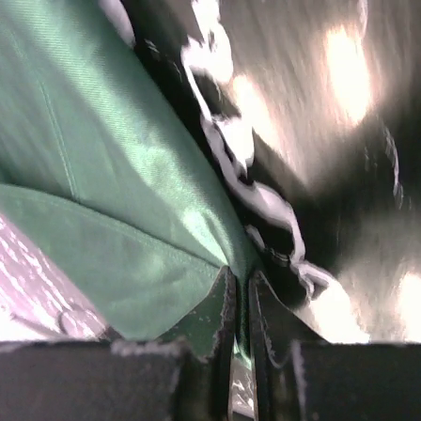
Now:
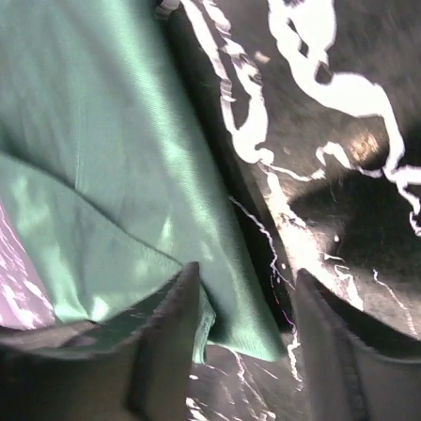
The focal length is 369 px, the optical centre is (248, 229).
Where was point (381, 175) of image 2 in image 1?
[286, 260]
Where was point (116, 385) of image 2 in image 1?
on the gripper
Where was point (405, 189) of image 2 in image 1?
[303, 274]
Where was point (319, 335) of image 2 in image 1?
on the gripper
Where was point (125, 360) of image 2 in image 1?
on the gripper
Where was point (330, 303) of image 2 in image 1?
on the gripper
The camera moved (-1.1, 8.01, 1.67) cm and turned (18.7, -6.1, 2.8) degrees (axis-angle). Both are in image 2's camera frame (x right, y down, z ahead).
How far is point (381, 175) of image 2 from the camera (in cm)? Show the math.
Same point in image 1: (286, 260)
Lens distortion: small
Without the rotation = (286, 260) rotated by (-18.7, 6.1, -2.8) degrees = (337, 388)
Parallax in y = 388 - 175 = 213 px
Pixels from centre = 388 - 229 = 159 px
Depth = (focal length * move down - pixels from centre * move ahead) / parallax = (369 * 8.01 - 159 * 1.67) / 213 = (2955.69 - 265.53) / 213 = 2690.16 / 213 = 12.6 cm
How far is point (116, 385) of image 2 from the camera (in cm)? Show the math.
Same point in image 1: it moves with the camera, so can't triangulate
Depth by eye: about 6.0 cm
